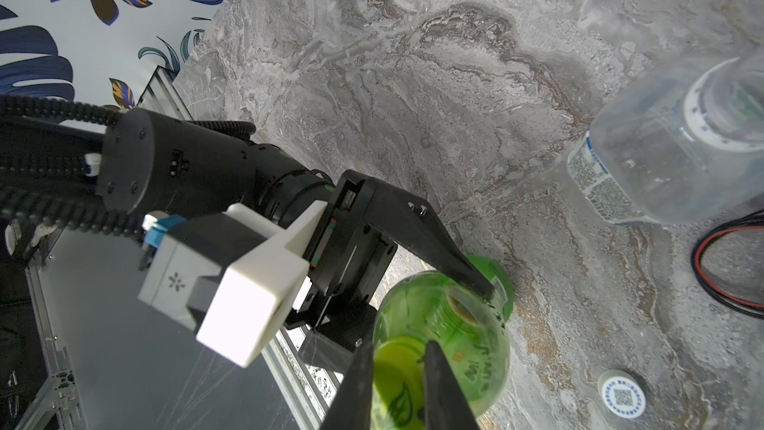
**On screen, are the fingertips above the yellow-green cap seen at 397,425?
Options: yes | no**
yes

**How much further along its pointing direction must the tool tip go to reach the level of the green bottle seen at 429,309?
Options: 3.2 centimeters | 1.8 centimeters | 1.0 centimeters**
3.2 centimeters

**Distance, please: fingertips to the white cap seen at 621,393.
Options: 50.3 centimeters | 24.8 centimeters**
24.8 centimeters

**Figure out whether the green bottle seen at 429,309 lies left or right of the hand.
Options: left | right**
right

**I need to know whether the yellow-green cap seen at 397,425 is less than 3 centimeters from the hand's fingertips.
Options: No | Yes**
Yes

